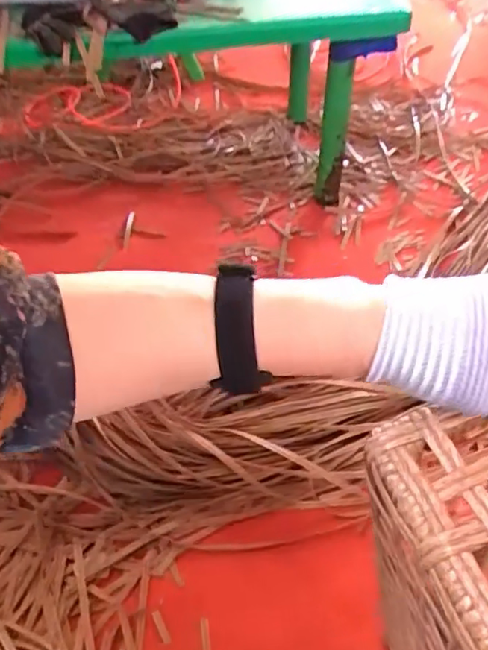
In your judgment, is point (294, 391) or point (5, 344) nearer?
point (5, 344)

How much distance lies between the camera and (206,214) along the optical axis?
1.736m

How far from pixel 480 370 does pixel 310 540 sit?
2.487 feet

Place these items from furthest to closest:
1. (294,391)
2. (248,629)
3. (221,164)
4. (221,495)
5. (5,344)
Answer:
(221,164) → (294,391) → (221,495) → (248,629) → (5,344)

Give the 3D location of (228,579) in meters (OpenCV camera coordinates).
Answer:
(-0.025, 0.418, 0.939)

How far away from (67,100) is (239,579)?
1884 millimetres

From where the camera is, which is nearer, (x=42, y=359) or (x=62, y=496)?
(x=42, y=359)

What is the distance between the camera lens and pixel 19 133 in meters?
2.023

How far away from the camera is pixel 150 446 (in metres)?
1.015

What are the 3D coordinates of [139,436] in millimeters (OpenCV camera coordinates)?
(-185, 198, 1022)

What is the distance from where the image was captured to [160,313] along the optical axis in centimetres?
30.6

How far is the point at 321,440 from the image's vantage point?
1.043 m

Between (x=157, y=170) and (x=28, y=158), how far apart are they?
456mm

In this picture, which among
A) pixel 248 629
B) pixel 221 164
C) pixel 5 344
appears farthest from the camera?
pixel 221 164

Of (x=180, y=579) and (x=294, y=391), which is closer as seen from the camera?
(x=180, y=579)

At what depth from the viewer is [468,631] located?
0.878 ft

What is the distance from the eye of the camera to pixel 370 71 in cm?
222.0

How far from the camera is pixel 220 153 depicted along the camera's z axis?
6.394ft

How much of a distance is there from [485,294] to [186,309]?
0.154 meters

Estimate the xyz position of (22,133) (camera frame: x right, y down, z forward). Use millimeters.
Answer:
(-748, -643, 1984)

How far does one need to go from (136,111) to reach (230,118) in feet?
1.163

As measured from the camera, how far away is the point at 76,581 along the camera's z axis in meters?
0.927

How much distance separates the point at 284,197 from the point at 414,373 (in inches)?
59.88
